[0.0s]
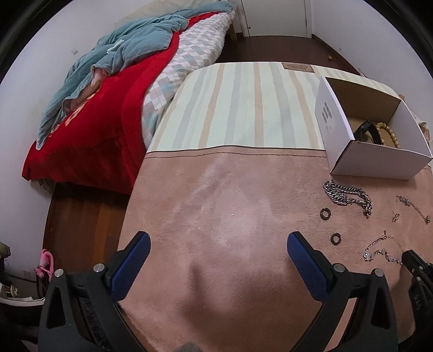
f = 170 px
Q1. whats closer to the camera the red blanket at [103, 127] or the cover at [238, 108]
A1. the cover

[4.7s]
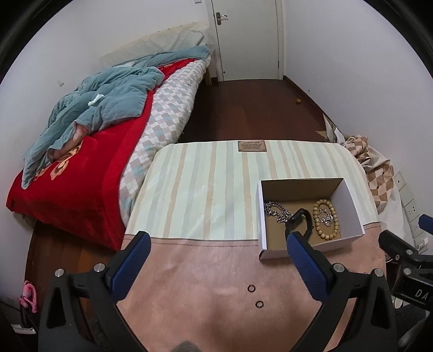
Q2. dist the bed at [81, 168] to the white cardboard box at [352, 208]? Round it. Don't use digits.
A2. twenty-eight inches

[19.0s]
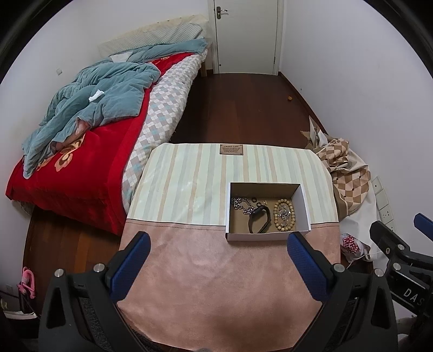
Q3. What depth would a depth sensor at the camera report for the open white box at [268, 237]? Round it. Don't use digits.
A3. thirteen inches

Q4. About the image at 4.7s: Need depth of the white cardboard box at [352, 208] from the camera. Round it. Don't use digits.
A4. nine inches

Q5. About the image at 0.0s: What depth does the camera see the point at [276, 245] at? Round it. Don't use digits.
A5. six inches

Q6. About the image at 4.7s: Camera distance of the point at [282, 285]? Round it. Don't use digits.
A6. nine inches

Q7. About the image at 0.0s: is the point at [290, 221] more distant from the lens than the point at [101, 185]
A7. nope

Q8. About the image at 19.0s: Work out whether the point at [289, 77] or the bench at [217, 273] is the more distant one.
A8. the point at [289, 77]

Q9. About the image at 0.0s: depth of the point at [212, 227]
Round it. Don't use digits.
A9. seven inches

